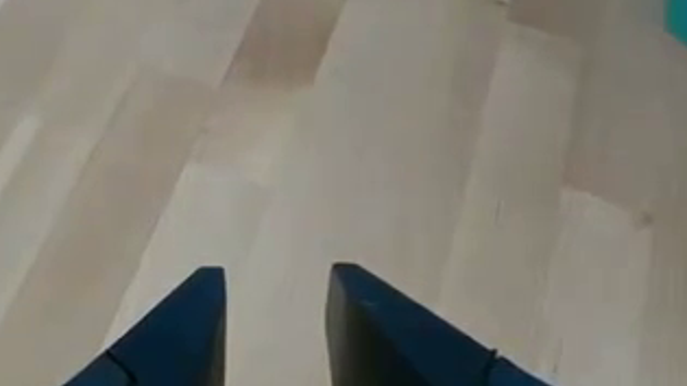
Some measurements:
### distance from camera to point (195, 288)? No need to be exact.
Point (195, 288) lies at roughly 92 mm from the camera.

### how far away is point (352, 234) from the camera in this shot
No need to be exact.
Seen from the camera, point (352, 234) lies at a depth of 359 mm.

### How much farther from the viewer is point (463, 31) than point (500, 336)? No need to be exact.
In this image, point (463, 31) is behind point (500, 336) by roughly 87 mm.

